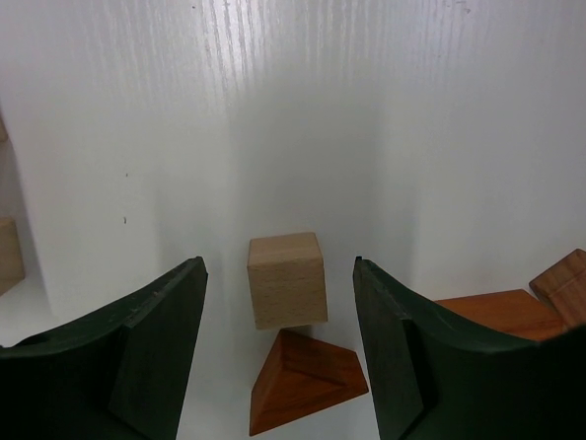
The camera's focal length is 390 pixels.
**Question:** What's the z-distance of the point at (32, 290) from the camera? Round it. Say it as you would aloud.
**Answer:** eighteen centimetres

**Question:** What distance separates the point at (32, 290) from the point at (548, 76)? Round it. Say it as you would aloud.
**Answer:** twenty-five centimetres

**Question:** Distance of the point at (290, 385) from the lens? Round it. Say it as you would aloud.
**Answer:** seventeen centimetres

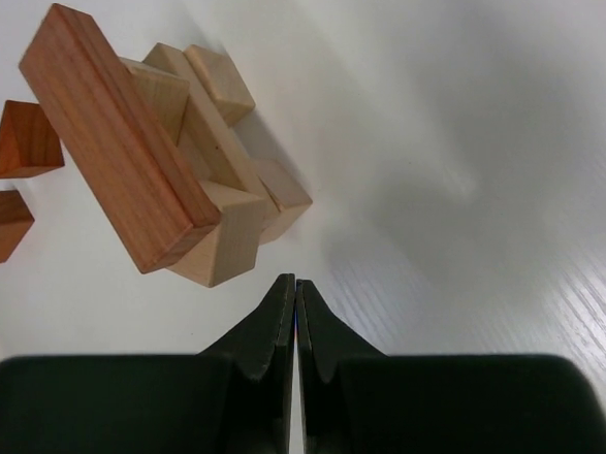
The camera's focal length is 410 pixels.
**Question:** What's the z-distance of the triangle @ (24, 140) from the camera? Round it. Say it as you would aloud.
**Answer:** twenty-five centimetres

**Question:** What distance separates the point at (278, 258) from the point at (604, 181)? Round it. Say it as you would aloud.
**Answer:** fourteen centimetres

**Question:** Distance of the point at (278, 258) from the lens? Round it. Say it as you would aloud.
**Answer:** twenty-one centimetres

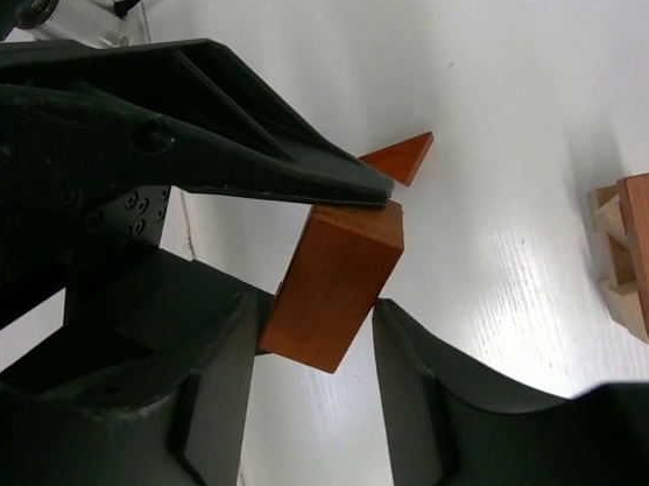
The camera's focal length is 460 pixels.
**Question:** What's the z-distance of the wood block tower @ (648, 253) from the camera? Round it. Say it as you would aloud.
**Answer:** twenty-four centimetres

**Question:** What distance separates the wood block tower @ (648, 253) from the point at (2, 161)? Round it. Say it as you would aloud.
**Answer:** twenty-seven centimetres

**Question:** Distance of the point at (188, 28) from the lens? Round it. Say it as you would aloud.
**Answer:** forty-one centimetres

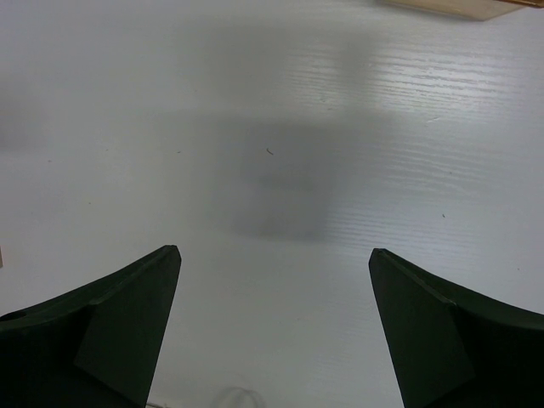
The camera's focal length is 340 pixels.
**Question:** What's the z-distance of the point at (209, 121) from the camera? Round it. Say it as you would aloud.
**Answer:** twenty-five centimetres

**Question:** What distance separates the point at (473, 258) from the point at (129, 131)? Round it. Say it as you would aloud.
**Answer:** twenty-nine centimetres

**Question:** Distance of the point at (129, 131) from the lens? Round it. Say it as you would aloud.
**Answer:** twenty-seven centimetres

